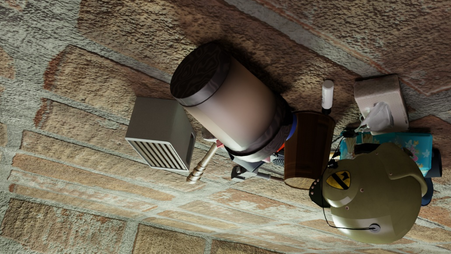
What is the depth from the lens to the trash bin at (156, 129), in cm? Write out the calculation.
Edge pixels: (160, 98), (160, 169)
Real size across the view ≈ 19.3 cm
Size in the image = 169 - 98 = 71 px
Focal length ≈ 400 px
Distance = focal length · real size / size in the image = 400 · 19.3 / 71 = 108.7 cm
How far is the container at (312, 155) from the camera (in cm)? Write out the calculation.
Edge pixels: (315, 111), (300, 189)
Real size across the view ≈ 19.9 cm
Size in the image = √((315 - 300)² + (189 - 111)²) = 79 px
Distance = focal length · real size / size in the image = 400 · 19.9 / 79 = 100.8 cm
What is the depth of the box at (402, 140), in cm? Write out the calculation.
Edge pixels: (341, 143), (432, 155)
Real size across the view ≈ 24.2 cm
Size in the image = √((432 - 341)² + (155 - 143)²) = 92 px
Distance = focal length · real size / size in the image = 400 · 24.2 / 92 = 105.2 cm
